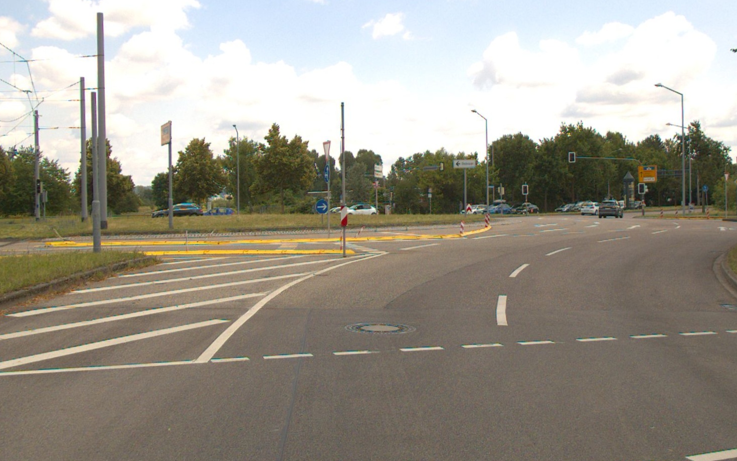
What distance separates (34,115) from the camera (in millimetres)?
65594

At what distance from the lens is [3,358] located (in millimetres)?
7871

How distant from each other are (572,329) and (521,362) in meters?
2.17

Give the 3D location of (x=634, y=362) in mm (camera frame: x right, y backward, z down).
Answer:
(2560, -7750, 1206)

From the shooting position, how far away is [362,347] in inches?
330

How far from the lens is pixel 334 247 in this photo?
23888 mm

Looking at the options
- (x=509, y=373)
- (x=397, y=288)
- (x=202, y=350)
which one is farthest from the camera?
(x=397, y=288)

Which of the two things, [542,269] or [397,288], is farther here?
[542,269]

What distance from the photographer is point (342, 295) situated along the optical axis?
42.1 feet

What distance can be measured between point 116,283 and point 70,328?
4.78 m

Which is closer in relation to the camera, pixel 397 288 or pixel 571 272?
pixel 397 288

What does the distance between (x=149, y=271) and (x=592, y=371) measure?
1111 centimetres

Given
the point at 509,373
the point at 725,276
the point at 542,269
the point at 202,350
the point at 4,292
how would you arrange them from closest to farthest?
the point at 509,373 < the point at 202,350 < the point at 4,292 < the point at 725,276 < the point at 542,269

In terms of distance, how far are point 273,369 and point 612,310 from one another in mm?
5758

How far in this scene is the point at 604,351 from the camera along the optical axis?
8.22 metres

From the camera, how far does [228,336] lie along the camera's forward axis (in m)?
8.92

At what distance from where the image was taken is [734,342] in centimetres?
891

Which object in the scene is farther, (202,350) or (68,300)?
(68,300)

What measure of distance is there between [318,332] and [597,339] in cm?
309

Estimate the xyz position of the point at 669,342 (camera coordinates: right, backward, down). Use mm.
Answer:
(3300, -8843, 1175)

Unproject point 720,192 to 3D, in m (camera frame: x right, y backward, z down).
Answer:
(33.83, -76.81, -3.43)

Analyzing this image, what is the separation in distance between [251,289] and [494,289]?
4.07m

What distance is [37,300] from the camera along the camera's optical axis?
1181cm
